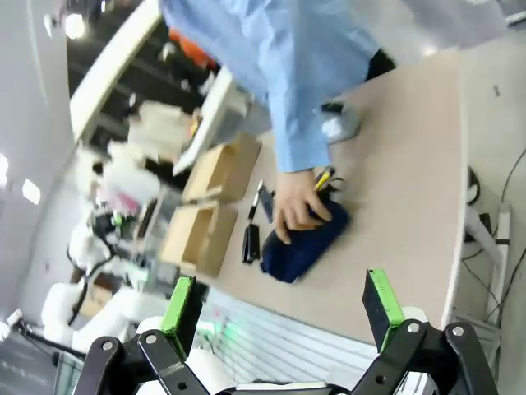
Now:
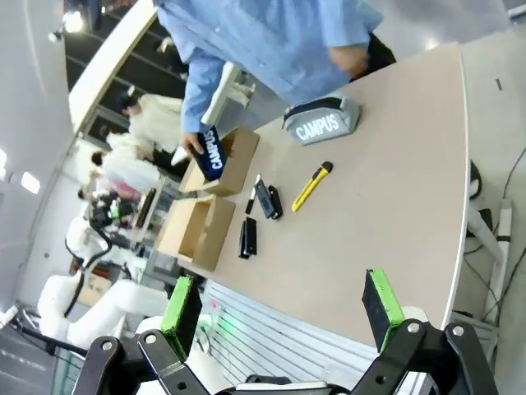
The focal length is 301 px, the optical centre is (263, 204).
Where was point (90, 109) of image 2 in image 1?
[91, 117]
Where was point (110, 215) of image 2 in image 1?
[113, 222]
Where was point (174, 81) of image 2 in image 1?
[175, 90]
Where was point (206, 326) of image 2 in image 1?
[209, 334]
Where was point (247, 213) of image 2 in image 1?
[250, 220]
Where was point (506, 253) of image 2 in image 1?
[506, 256]
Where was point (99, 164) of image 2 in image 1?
[100, 173]
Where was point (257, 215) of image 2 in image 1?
[260, 220]
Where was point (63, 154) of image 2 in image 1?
[64, 163]
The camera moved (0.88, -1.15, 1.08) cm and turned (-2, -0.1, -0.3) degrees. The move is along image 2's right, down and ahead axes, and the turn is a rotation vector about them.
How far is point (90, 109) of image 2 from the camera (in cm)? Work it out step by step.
Match in image 1: (91, 117)
Lens distortion: too large to triangulate
Estimated depth ≈ 517.8 cm
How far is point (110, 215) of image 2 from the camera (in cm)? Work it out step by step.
Match in image 1: (113, 222)
Lens distortion: too large to triangulate
Estimated depth ≈ 106.1 cm
